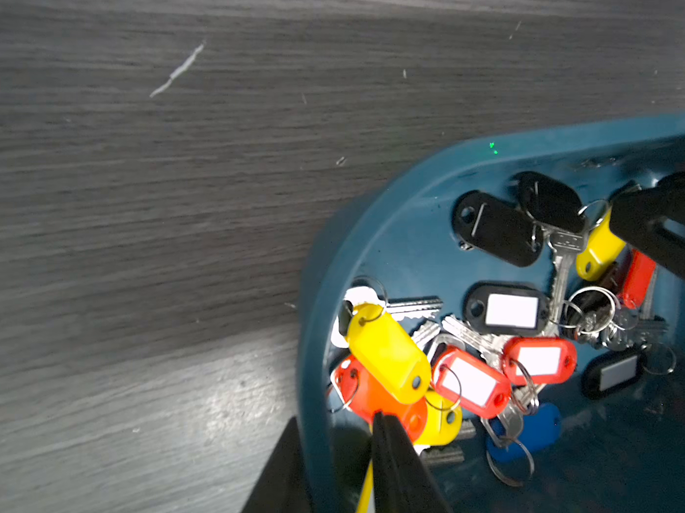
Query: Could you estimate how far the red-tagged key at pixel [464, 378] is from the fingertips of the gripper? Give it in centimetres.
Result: The distance separating the red-tagged key at pixel [464, 378] from the fingertips is 6.7 centimetres.
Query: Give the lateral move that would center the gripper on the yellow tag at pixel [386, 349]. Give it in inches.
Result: The off-center distance of the yellow tag at pixel [386, 349] from the gripper centerline is 0.7 inches to the right.
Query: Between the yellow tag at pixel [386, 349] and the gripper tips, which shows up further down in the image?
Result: The gripper tips are further down in the image.
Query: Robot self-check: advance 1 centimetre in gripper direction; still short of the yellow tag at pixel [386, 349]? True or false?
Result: True.
